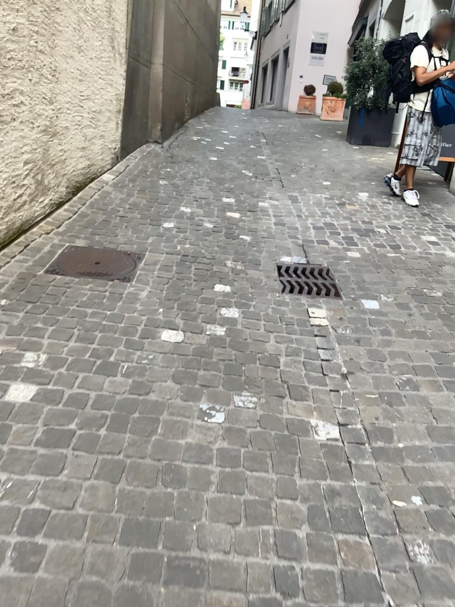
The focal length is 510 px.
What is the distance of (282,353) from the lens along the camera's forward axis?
2416 mm

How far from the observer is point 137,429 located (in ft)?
5.98

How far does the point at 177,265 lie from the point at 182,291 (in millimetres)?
384

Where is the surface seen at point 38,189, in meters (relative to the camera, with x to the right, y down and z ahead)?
(-1.27, -0.72, 3.42)

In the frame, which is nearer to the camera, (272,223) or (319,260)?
(319,260)

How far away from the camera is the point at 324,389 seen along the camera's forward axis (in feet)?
7.22

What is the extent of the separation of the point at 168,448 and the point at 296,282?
169cm

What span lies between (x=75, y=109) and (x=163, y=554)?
3525mm

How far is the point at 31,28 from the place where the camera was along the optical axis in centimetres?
312

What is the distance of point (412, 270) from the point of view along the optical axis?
3.50m

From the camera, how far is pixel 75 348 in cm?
223

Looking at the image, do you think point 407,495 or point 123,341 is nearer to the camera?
point 407,495

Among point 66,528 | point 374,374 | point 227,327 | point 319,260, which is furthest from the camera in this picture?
point 319,260

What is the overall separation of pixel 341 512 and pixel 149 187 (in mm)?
3840

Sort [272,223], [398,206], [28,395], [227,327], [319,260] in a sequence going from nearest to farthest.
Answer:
[28,395], [227,327], [319,260], [272,223], [398,206]

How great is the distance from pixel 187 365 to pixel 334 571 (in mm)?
1052

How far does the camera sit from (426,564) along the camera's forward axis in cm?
148

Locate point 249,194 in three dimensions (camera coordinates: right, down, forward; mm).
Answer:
(215, -991, 4918)

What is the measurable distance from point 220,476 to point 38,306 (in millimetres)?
1385

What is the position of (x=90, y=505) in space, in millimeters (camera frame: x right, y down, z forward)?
(-403, 615, 1501)

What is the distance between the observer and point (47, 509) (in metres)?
1.47

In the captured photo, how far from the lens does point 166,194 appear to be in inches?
184

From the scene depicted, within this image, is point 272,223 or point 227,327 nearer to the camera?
point 227,327
